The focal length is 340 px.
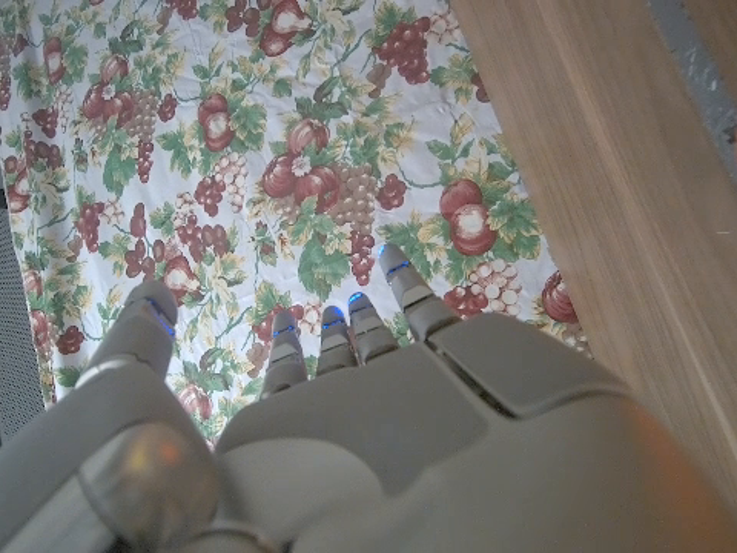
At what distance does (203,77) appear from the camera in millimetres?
558

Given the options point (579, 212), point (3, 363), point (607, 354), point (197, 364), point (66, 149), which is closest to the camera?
point (579, 212)

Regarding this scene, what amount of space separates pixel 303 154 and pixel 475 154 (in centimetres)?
24.3

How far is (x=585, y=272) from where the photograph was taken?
405 mm

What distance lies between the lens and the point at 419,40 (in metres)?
0.514

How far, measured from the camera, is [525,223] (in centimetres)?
47.7

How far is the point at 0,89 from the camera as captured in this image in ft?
2.036

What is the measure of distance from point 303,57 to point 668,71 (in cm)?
45.7

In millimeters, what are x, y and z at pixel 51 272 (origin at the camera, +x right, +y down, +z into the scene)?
(-576, -7, 545)

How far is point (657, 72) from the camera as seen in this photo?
0.241m

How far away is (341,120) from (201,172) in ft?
0.793

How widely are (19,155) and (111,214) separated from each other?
0.891 feet

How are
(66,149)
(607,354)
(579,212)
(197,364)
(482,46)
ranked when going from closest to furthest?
(579,212) → (607,354) → (482,46) → (197,364) → (66,149)

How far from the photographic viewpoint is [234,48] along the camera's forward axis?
21.84 inches

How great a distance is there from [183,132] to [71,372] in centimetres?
42.8

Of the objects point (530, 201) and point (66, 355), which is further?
point (66, 355)

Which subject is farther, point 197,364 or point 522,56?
point 197,364

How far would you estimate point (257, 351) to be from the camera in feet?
1.622

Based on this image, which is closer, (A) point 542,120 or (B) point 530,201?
(A) point 542,120

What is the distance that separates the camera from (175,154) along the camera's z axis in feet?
1.800

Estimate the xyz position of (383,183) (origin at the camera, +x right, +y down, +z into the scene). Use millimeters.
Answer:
(17, -121, 500)

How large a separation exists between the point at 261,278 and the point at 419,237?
237mm

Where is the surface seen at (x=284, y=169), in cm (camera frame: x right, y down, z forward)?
(-13.2, -15.1, 52.0)
